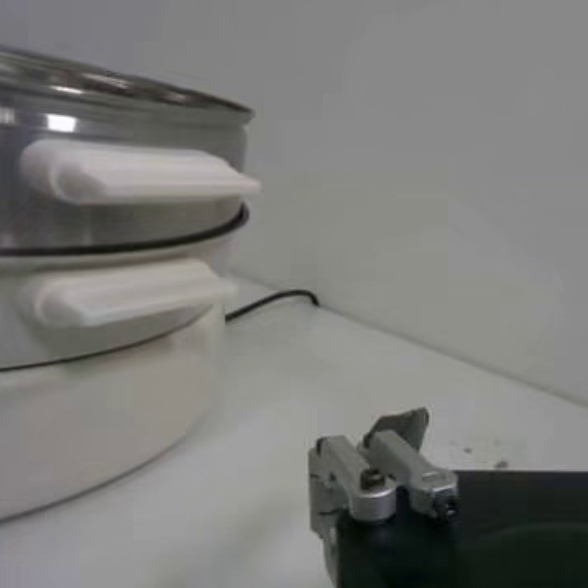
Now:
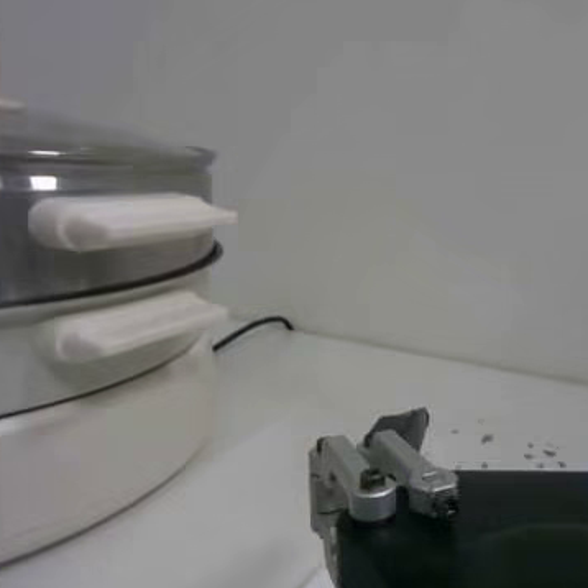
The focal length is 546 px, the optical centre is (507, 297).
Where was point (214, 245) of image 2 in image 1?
[240, 210]
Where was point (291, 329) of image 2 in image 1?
[317, 305]
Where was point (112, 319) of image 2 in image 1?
[104, 283]
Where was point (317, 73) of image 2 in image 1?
[380, 41]
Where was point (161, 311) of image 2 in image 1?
[163, 280]
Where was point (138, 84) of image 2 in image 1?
[199, 32]
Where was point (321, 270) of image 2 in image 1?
[354, 249]
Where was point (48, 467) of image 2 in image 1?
[16, 434]
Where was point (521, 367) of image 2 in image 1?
[548, 384]
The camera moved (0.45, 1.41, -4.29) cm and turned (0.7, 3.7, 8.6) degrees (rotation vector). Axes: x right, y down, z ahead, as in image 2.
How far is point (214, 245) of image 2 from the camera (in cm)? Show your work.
In image 1: (240, 210)
Lens distortion: small
Corrected for the turn = (240, 210) rotated by (-0.7, -3.7, -8.6) degrees = (185, 259)
Shift in x = 185 - 214 = -29 px
Pixels from centre = 185 - 507 = -322 px
Depth = (focal length * move right - pixels from centre * move ahead) / shift = (546 * 0.45 - (-322) * (-4.29)) / (-29) = (245.7 - 1381.38) / (-29) = -1135.68 / (-29) = 39.2 cm
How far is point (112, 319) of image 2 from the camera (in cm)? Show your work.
In image 1: (104, 283)
Lens distortion: small
Corrected for the turn = (104, 283) rotated by (-0.7, -3.7, -8.6) degrees = (50, 355)
Shift in x = 50 - 112 = -62 px
Pixels from centre = 50 - 507 = -457 px
Depth = (focal length * move right - pixels from centre * move ahead) / shift = (546 * 0.45 - (-457) * (-4.29)) / (-62) = (245.7 - 1960.53) / (-62) = -1714.83 / (-62) = 27.7 cm
